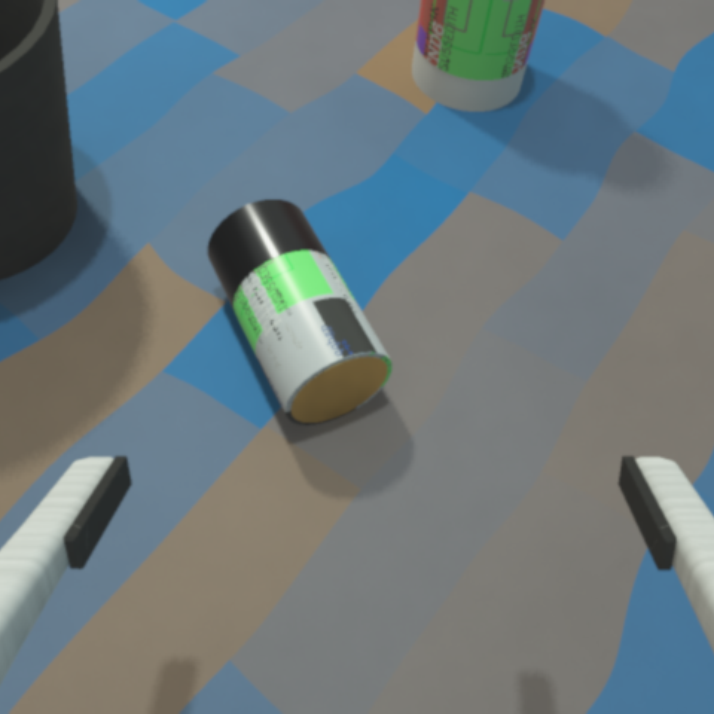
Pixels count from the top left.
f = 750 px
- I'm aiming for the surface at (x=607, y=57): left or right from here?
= right
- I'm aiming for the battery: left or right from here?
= left
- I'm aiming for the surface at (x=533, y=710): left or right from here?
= right
